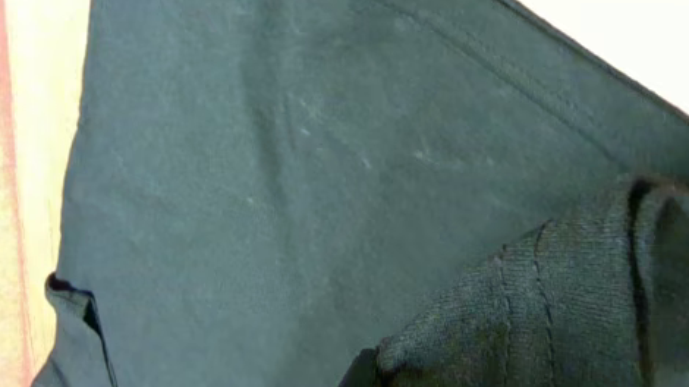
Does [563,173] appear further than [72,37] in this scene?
No

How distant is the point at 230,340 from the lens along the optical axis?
11.25 inches

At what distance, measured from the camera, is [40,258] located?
49.4cm

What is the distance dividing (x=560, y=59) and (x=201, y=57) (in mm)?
177

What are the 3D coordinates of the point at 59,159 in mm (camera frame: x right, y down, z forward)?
(-226, -27, 400)

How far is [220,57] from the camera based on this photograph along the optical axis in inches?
9.20

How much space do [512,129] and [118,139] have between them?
265mm

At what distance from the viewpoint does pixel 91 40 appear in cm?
31.8

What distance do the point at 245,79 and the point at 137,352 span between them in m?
0.258

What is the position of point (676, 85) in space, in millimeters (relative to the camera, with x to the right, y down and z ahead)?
(84, -27, 112)

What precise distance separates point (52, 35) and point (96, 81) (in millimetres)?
64

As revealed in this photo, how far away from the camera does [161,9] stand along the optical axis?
10.21 inches

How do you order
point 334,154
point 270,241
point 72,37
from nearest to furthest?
1. point 334,154
2. point 270,241
3. point 72,37

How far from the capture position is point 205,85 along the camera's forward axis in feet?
0.807

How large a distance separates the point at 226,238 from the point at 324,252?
0.236 ft

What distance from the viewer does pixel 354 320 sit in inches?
8.33

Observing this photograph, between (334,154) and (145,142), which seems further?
(145,142)

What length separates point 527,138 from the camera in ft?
0.469

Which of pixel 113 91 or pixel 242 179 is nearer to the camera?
pixel 242 179

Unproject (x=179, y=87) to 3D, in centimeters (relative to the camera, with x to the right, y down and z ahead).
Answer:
(-8.7, -5.7, 26.3)

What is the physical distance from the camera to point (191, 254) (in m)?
0.291

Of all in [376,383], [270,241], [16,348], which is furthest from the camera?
[16,348]

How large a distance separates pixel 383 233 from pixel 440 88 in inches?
2.44
